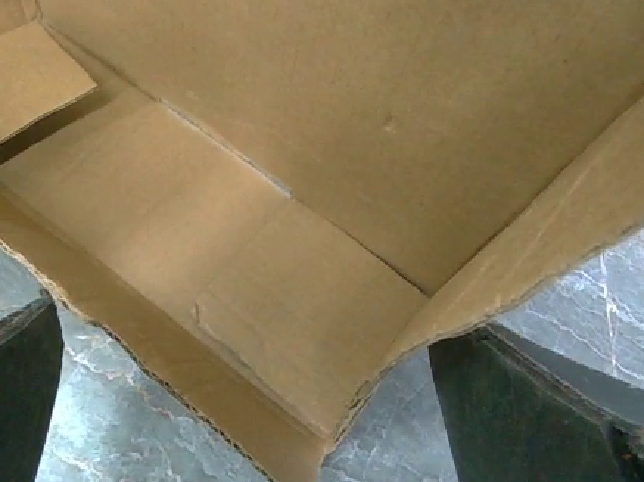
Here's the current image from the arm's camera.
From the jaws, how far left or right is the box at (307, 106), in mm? right 17 mm
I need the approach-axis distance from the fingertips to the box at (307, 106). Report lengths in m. 0.059 m
